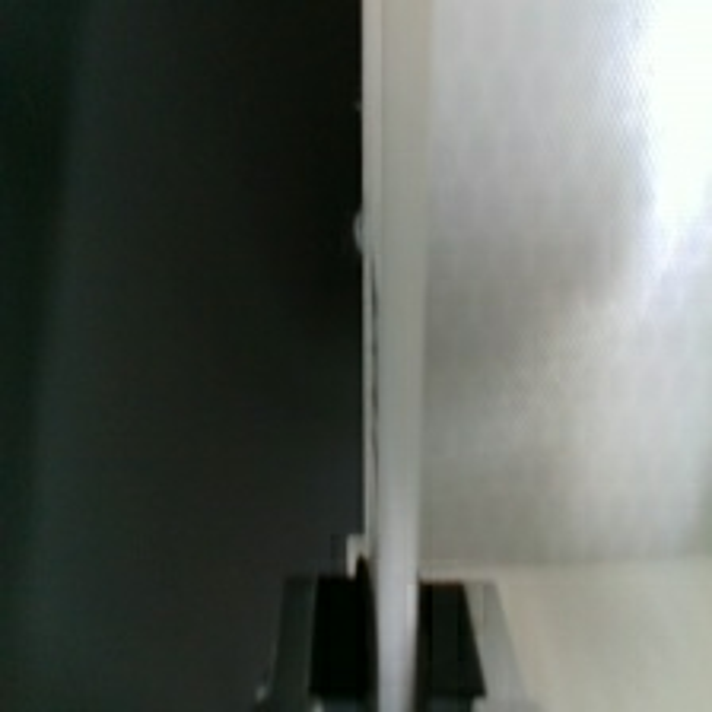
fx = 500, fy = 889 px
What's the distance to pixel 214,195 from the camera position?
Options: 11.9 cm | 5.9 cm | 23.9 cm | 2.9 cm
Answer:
11.9 cm
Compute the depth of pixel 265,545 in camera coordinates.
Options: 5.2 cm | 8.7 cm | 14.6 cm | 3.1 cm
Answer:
14.6 cm
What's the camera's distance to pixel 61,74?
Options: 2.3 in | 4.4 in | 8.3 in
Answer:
4.4 in
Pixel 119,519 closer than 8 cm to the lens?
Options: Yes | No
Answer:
No
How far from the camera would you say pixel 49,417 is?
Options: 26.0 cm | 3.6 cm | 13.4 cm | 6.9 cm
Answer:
13.4 cm
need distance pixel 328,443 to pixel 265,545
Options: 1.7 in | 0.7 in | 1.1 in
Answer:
1.1 in
